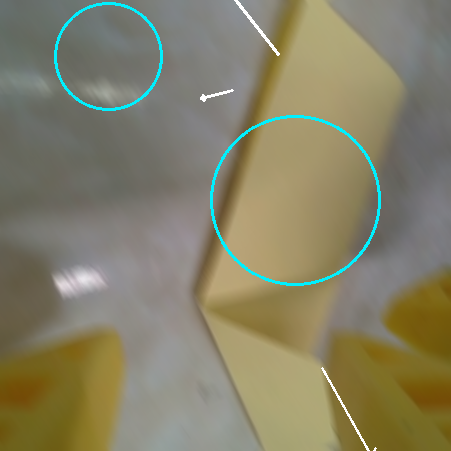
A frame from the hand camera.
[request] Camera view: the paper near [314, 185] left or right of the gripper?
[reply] right
